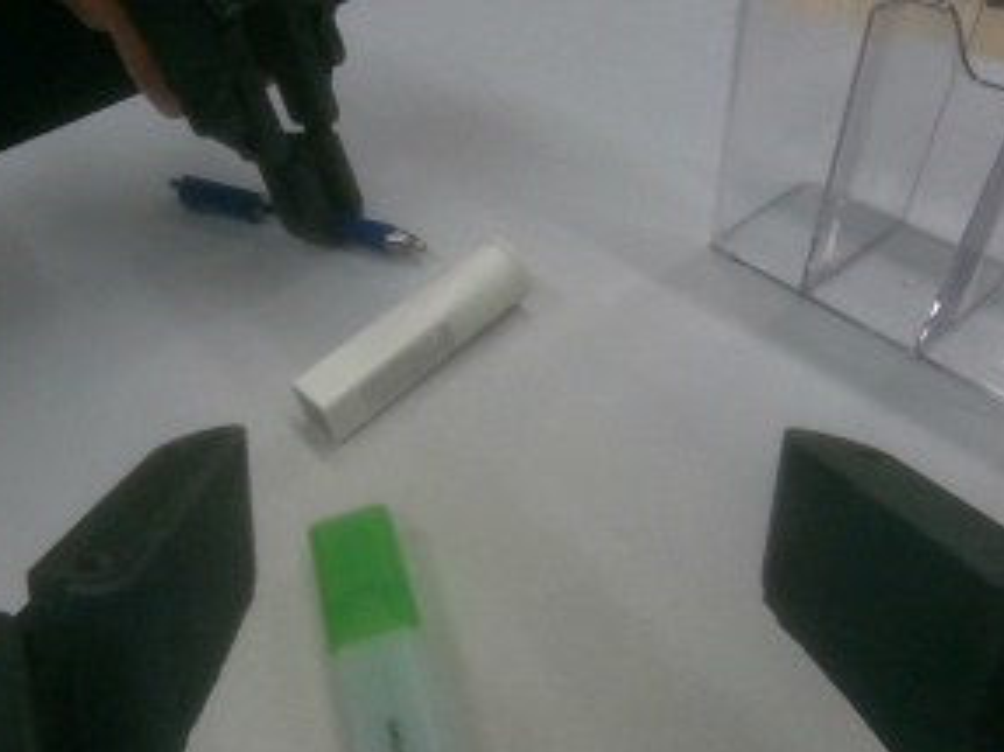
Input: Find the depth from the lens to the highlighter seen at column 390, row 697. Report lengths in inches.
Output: 7 inches.
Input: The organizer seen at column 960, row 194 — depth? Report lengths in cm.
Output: 20 centimeters.
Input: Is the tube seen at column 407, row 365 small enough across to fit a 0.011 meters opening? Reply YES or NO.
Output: NO.
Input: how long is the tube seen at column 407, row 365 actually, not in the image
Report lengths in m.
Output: 0.09 meters.
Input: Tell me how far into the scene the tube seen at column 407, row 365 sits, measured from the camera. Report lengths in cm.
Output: 25 centimeters.
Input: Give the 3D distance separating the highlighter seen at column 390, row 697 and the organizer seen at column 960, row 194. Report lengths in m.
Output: 0.19 meters.
